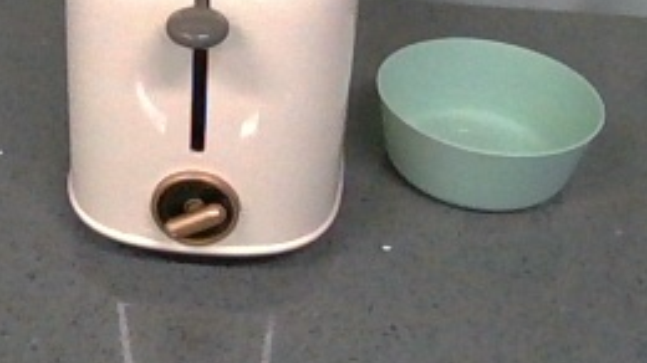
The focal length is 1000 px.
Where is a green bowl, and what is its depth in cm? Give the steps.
Pixel: (491, 123)
Edges: (384, 124), (600, 124)
Span in pixels = 600 - 384 = 216 px
Actual span ≈ 11.5 cm
Distance from the camera = focal length * actual span / span in pixels = 1000 * 11.5 / 216 = 53.2 cm
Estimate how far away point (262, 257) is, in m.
0.486
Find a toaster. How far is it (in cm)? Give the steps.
Pixel: (215, 11)
Edges: (68, 33), (352, 33)
Span in pixels = 352 - 68 = 284 px
Actual span ≈ 12.0 cm
Distance from the camera = focal length * actual span / span in pixels = 1000 * 12.0 / 284 = 42.3 cm
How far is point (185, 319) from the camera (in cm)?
44.8
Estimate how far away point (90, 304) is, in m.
0.455
